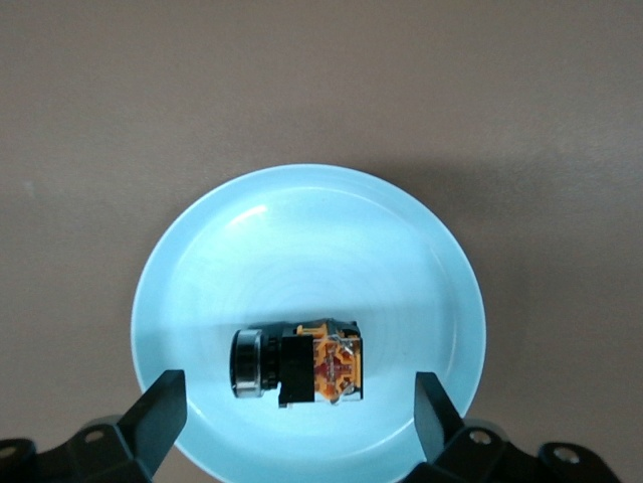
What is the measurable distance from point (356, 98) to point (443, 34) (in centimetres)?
5.4

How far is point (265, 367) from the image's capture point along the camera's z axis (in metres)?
0.19

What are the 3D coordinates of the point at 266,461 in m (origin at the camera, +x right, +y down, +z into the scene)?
(-0.033, 0.124, 0.223)

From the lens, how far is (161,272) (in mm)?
204

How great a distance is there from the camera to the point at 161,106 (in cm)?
20.2

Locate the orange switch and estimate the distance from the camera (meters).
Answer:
(296, 365), 0.189 meters

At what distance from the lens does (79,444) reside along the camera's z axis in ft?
0.33

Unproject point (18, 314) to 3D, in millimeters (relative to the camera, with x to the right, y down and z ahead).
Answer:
(-173, 39, 218)

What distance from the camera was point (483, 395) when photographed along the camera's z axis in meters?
0.22

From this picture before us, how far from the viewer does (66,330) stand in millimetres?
219

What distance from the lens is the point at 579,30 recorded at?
19.7 centimetres

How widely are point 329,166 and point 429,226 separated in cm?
5.9

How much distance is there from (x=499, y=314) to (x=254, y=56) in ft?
0.63

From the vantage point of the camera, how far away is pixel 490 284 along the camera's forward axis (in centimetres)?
21.6

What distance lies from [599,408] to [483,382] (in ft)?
0.23

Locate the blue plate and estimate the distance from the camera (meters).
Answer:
[301,243], 0.208 meters

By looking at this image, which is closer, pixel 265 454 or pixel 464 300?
pixel 464 300
